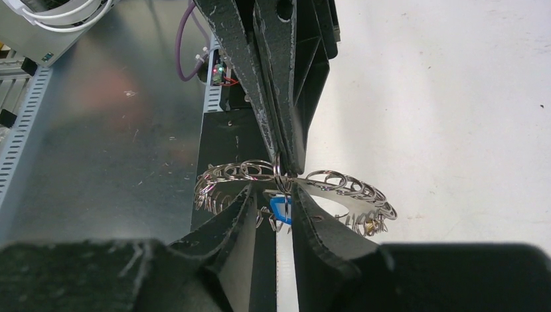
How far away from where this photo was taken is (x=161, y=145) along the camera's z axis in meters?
0.487

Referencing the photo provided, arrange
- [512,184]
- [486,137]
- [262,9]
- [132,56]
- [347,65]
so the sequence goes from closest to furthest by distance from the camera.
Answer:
[262,9]
[512,184]
[486,137]
[347,65]
[132,56]

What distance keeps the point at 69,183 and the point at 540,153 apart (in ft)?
2.432

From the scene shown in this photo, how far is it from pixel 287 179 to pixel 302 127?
3.1 cm

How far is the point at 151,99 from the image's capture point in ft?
1.735

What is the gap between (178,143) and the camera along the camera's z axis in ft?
1.592

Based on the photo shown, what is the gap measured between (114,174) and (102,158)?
0.042 meters

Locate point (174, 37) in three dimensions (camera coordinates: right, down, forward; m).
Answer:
(-0.206, -0.243, 0.586)

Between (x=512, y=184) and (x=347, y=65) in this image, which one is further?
(x=347, y=65)

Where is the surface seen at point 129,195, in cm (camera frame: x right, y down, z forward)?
(-23.4, 6.3, 45.6)

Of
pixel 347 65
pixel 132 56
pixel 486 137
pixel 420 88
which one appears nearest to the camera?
pixel 486 137

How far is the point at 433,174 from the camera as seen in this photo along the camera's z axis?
1.384ft

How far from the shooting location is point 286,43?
139 millimetres

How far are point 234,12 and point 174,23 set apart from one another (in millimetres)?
547

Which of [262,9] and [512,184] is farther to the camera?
[512,184]

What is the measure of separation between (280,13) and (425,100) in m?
0.419

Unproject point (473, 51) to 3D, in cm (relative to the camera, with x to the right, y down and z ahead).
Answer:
(35.1, -18.5, 50.3)

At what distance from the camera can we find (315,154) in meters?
0.453

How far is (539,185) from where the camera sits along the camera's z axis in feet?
1.318

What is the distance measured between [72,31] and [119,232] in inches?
17.23

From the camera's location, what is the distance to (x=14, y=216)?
46.2 cm

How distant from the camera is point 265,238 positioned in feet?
1.340

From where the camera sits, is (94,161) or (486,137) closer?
(486,137)
